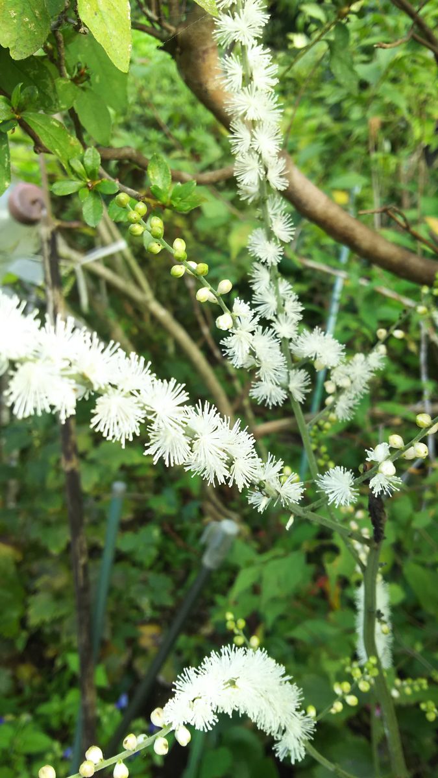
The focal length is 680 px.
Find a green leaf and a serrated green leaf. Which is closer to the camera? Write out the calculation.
Green leaf: at (99, 70), depth ≈ 36.9 cm
Serrated green leaf: at (54, 136), depth ≈ 31.0 cm
Compare the depths: 31.0 < 36.9
Closer: serrated green leaf
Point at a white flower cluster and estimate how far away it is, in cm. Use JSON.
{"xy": [243, 697], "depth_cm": 29.5}
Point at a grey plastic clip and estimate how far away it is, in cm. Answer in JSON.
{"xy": [218, 541], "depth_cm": 51.7}
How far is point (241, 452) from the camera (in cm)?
26.8
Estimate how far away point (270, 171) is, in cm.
33.3
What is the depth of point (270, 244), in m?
0.340
